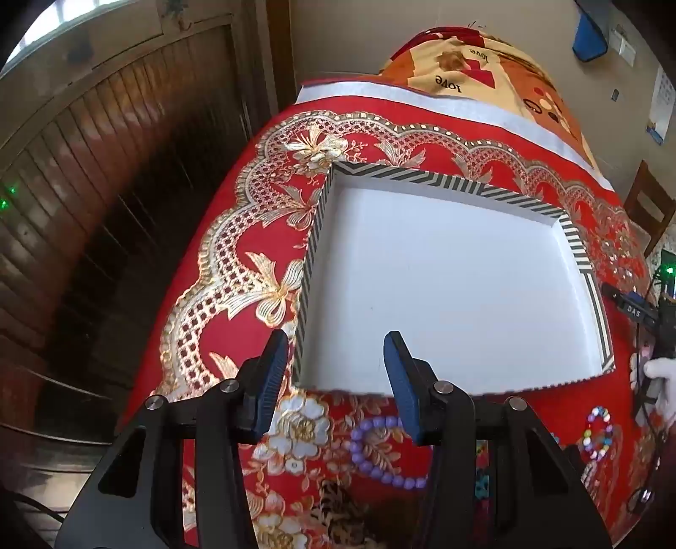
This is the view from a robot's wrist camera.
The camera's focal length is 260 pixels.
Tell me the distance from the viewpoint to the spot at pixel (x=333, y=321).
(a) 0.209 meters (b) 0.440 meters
(a)
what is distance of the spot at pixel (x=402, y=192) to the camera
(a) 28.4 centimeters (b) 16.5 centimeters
(a)
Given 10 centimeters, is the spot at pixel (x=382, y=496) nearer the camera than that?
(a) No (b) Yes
(a)
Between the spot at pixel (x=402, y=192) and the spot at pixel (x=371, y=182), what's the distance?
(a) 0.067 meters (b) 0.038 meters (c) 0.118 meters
(b)
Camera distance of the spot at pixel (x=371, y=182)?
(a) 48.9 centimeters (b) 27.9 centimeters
(b)
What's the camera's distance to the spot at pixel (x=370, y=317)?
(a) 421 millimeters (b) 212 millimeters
(b)
